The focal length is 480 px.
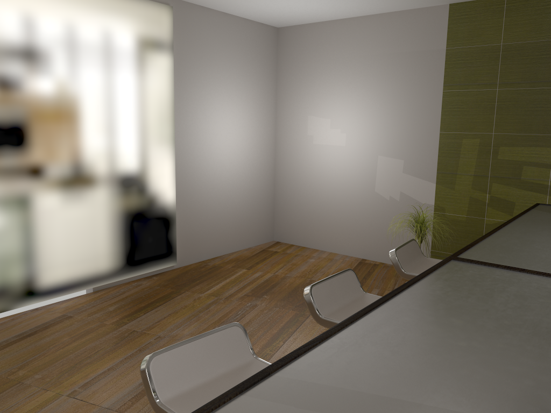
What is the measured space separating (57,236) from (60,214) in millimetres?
192

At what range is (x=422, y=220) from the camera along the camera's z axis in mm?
3986

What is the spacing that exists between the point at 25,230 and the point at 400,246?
2905mm

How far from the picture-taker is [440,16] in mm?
4776

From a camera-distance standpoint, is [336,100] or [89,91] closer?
[89,91]

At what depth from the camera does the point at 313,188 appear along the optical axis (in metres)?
5.96

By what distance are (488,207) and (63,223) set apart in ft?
13.0

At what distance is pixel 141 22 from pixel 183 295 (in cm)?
254

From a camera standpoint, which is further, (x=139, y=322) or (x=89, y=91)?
(x=89, y=91)

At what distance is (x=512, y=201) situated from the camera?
4575 millimetres

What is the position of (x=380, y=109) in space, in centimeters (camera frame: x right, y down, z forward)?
(116, -108, 529)

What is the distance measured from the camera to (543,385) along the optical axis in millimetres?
750

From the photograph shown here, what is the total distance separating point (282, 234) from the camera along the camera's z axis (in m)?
6.36

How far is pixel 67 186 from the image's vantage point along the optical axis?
403 centimetres

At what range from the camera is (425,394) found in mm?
719

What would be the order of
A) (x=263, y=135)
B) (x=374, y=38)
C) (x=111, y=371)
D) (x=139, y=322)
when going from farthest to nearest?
(x=263, y=135)
(x=374, y=38)
(x=139, y=322)
(x=111, y=371)

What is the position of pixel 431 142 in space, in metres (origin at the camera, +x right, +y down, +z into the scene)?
(1.63, -0.67, 4.99)

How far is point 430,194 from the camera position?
16.6ft

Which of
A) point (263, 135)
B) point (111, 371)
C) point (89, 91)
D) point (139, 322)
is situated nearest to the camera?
point (111, 371)

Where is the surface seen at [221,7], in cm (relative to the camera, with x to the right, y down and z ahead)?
(-57, -210, 503)

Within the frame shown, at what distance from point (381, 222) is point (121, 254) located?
2836 mm

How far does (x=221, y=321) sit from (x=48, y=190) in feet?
5.84

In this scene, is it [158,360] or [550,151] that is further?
[550,151]
